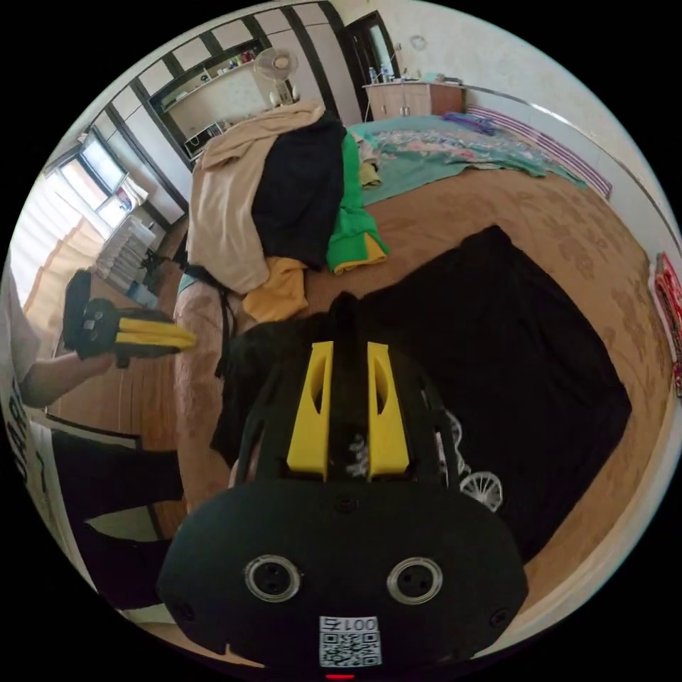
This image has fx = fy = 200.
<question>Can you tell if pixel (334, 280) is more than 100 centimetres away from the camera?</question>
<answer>No.</answer>
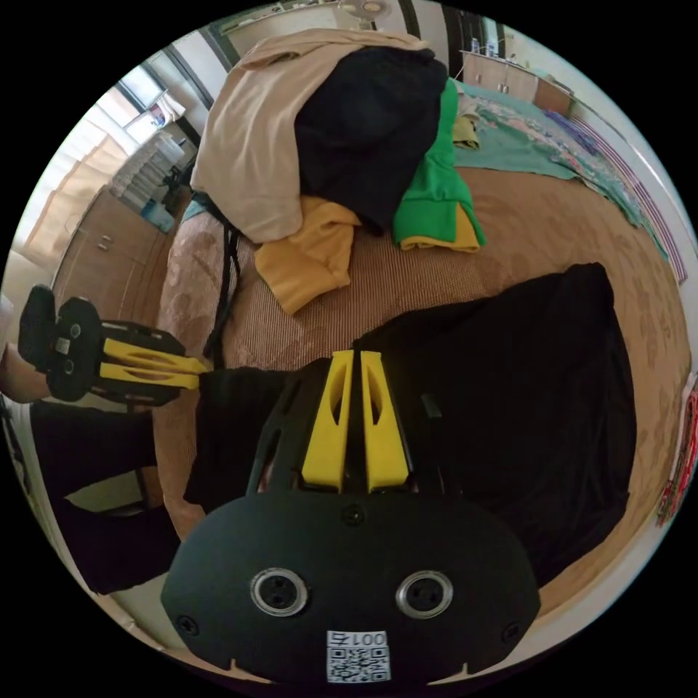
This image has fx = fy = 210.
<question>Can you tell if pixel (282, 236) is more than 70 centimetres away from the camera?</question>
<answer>No.</answer>
